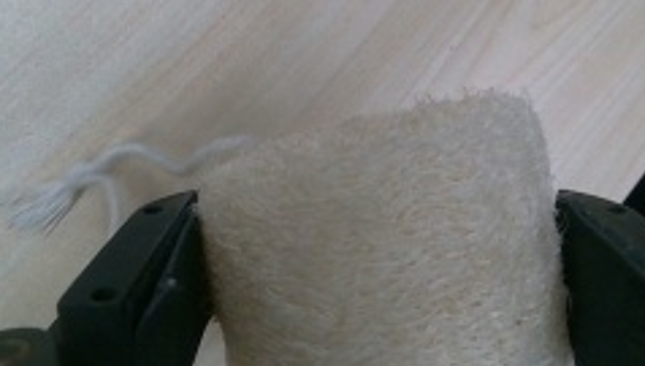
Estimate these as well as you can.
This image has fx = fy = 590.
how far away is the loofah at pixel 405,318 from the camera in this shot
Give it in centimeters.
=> About 7.3 cm from the camera.
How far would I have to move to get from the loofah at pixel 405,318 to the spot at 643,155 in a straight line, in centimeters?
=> Somewhere around 17.0 cm.
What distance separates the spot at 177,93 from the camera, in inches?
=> Maybe 5.8 in.
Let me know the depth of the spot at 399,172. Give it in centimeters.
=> Close to 7.6 cm.
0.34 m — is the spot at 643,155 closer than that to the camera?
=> Yes.
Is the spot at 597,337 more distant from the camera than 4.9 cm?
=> Yes.
